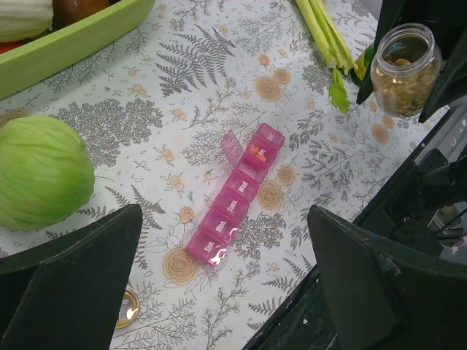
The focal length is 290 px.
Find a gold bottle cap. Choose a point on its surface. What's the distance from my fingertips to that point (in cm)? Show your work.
Where the fingertips would meet: pixel (225, 212), depth ≈ 14.9 cm
Gold bottle cap: pixel (130, 304), depth ≈ 27.9 cm
Forward = object depth − fingertip depth = 27.9 − 14.9 = 13.0 cm
Right of the fingertips ≈ -9.5 cm
Down from the fingertips ≈ 10.7 cm
Distance = √(forward² + right² + down²) = √(13.0² + (-9.5)² + 10.7²) = 19.3 cm
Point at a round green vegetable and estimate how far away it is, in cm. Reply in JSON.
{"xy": [47, 179], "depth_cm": 21.9}
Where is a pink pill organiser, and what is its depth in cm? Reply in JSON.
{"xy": [220, 225], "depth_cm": 32.3}
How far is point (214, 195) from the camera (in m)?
0.357
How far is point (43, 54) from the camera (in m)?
0.276
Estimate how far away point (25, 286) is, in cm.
6.5
